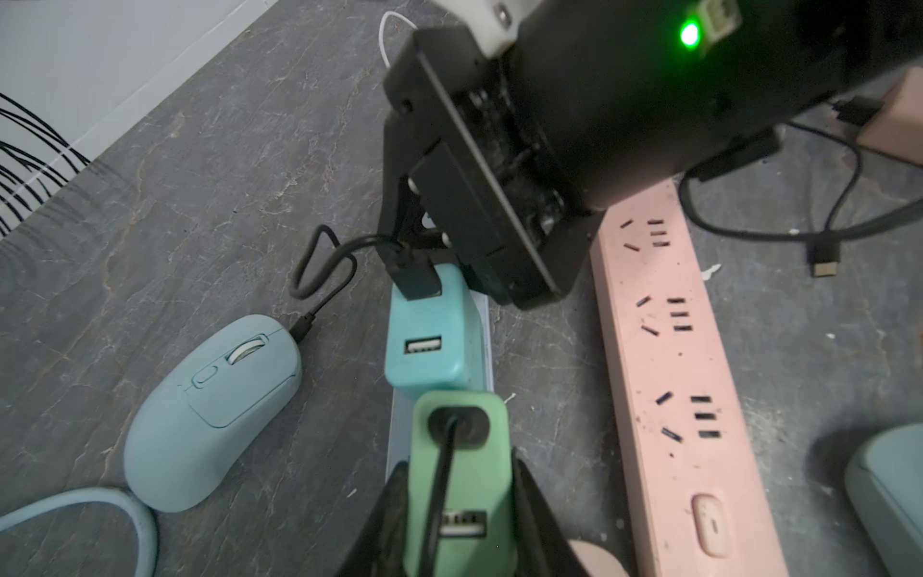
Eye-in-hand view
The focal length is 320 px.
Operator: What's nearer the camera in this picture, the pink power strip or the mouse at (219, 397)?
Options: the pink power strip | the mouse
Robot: the pink power strip
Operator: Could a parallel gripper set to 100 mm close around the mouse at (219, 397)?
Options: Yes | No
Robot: Yes
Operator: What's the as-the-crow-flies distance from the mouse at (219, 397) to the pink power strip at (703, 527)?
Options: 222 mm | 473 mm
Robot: 222 mm
